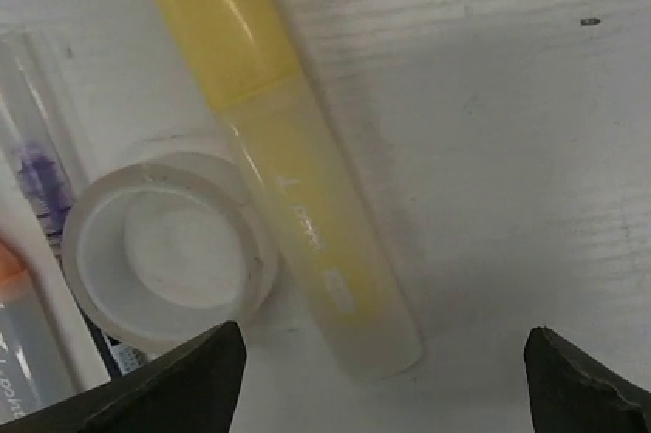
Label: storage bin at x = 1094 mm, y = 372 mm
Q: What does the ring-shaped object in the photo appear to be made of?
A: It appears to be made of plastic, possibly a roll of clear or whitish tape.
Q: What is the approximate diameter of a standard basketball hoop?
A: A standard basketball hoop is approximately 46 centimetres, or 18 inches, in diameter.
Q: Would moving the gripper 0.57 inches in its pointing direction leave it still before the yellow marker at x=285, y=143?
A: yes
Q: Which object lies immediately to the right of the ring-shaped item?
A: A marker with a yellow cap lies immediately to the right of the ring-shaped item.
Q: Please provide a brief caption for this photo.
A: Stationery on a pale surface beneath a gripper
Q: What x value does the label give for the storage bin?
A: The label gives an x value of 1094 mm for the storage bin.
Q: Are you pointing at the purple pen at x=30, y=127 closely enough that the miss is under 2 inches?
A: no
